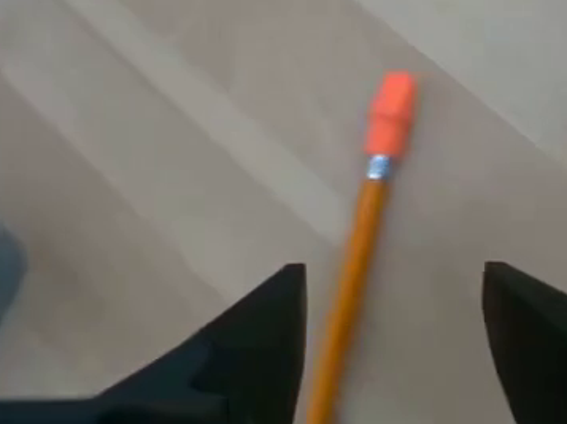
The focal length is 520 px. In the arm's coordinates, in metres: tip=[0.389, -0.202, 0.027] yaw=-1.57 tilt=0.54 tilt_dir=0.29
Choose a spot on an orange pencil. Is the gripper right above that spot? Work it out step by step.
Orange pencil: pixel (394, 100)
Spot straight below the gripper: (417, 289)
Gap right in the picture ≈ -0.006 m
Gap up in the picture ≈ 0.054 m
Picture right, in the arm's axes = (cos(yaw), sin(yaw)) = (cos(-1.57), sin(-1.57)) = (0.001, -1.000)
Picture up, in the arm's axes = (-sin(yaw), cos(yaw)) = (1.000, 0.001)
Move = gap right × picture right + gap up × picture up = -0.006 × (0.001, -1.000) + 0.054 × (1.000, 0.001) = (0.054, 0.006) m
Goal = tip + move = (0.389, -0.202) + (0.054, 0.006) = (0.443, -0.196) m
Length of the move = √(0.054² + 0.006²) = 0.054 m
Lined up (within 0.02 m)? 0.054 ≥ 0.02, so no
